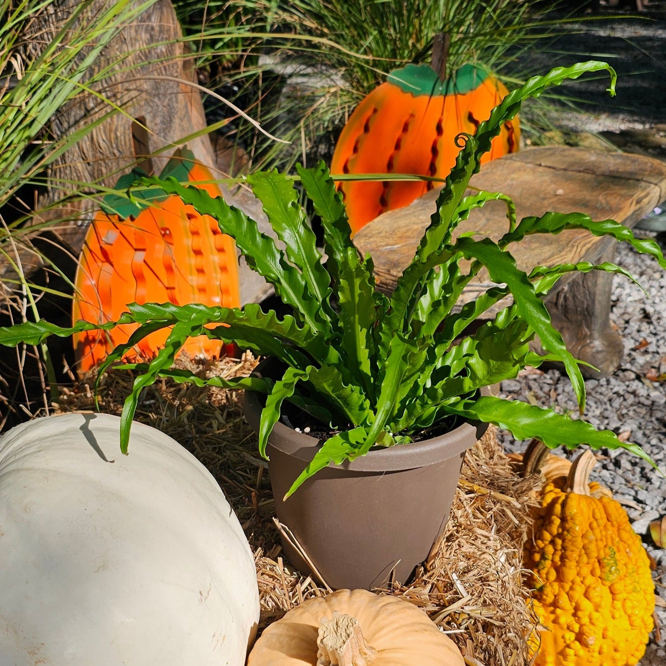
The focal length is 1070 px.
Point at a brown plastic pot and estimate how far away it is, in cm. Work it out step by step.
Pixel: (364, 503)
Opposite edges: (276, 501), (450, 505)
Apparent size = sqrt((450 - 276)^2 + (505 - 501)^2) = 174 px
Real size ≈ 16.7 cm
Distance = focal length * real size / apparent size = 1070 * 16.7 / 174 = 102.7 cm
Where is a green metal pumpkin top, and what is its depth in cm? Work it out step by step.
Pixel: (433, 83)
Opposite edges: (387, 79), (487, 78)
Apparent size = sqrt((487 - 387)^2 + (79 - 78)^2) = 100 px
Real size ≈ 15.7 cm
Distance = focal length * real size / apparent size = 1070 * 15.7 / 100 = 168.0 cm
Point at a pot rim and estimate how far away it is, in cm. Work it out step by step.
Pixel: (375, 456)
Opposite edges: (251, 427), (473, 444)
Apparent size = sqrt((473 - 251)^2 + (444 - 427)^2) = 223 px
Real size ≈ 20.4 cm
Distance = focal length * real size / apparent size = 1070 * 20.4 / 223 = 97.9 cm
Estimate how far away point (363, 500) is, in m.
1.012
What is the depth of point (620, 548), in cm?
113.9
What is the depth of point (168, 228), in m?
1.428
